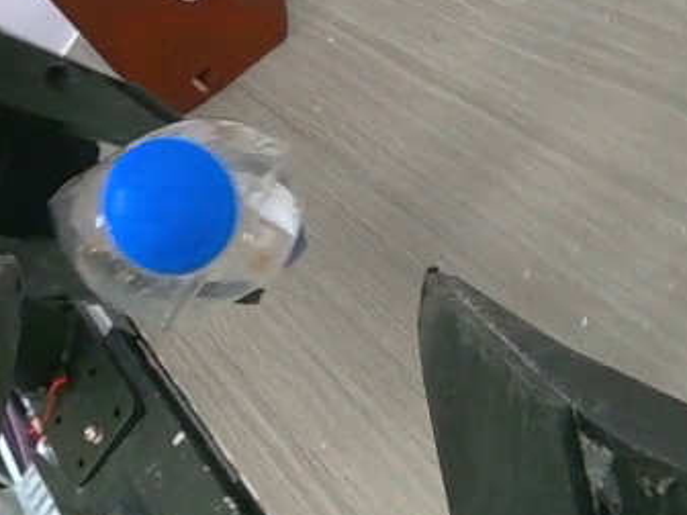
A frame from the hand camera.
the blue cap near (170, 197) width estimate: 3 centimetres
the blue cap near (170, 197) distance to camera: 19 centimetres
